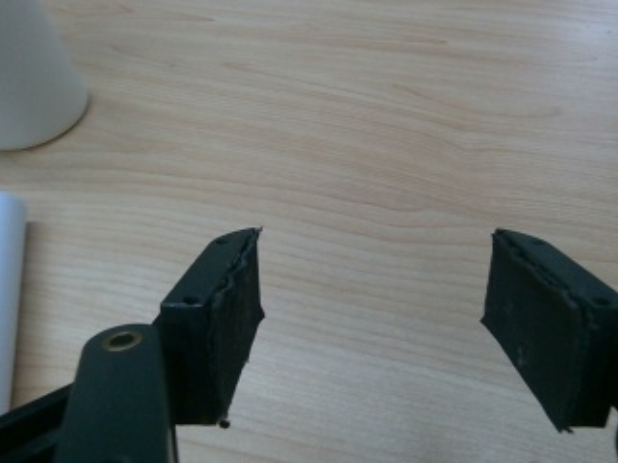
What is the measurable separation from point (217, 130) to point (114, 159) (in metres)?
0.058

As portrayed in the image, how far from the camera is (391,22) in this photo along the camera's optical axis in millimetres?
304

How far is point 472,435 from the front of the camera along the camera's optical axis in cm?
14.0

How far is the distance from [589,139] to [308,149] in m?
0.153

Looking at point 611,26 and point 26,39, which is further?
point 611,26

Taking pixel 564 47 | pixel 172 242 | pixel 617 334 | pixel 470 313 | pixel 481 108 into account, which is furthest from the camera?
pixel 564 47

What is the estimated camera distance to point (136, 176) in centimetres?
23.1

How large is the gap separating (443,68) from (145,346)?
260 mm

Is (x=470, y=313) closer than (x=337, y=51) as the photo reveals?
Yes

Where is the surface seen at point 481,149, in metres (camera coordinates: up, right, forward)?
(0.044, 0.093, 0.219)

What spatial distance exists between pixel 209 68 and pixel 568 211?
23.5 cm

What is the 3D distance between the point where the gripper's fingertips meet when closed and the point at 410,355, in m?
0.067

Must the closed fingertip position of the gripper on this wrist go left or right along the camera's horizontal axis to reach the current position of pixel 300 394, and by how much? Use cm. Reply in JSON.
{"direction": "left", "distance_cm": 1.9}

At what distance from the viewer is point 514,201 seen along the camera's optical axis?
0.197 m

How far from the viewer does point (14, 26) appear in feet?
0.696

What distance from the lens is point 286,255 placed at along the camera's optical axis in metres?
0.191

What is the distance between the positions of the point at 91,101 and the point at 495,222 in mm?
253

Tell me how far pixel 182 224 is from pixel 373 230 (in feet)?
0.303

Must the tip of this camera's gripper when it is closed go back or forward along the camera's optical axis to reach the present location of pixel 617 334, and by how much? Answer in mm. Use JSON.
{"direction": "back", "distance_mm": 49}

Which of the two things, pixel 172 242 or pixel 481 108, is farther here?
pixel 481 108

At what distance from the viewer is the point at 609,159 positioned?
8.17 inches

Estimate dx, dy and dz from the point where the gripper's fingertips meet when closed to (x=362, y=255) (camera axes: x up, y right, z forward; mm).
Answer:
(-4, 8, 76)

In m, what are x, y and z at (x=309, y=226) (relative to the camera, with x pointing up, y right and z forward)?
(0.002, 0.001, 0.199)

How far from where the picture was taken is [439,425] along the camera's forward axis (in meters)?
0.143

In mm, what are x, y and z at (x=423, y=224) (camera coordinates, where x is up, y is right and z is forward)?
(3, 54, 194)

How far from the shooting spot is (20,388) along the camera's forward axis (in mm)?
167

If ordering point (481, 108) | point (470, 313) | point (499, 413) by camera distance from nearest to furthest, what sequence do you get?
point (499, 413), point (470, 313), point (481, 108)
